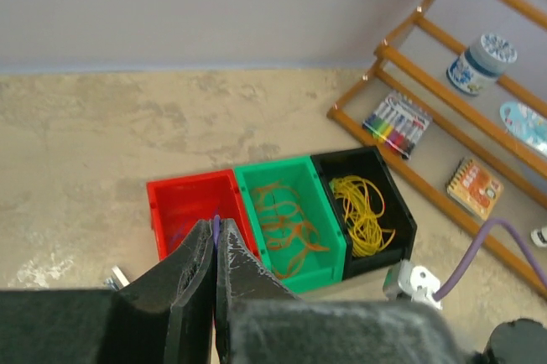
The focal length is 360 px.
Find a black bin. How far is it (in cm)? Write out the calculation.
Location: (356, 162)
Edges: (352, 149), (384, 267)
Size in the image = sqrt((384 - 352)**2 + (267 - 149)**2) = 122 px
True size ~ 18.0 cm
Distance from the camera = focal length * true size / size in the image = 360 * 18.0 / 122 = 53.1 cm
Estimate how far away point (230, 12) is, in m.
0.599
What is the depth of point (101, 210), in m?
0.521
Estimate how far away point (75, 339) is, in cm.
3.0
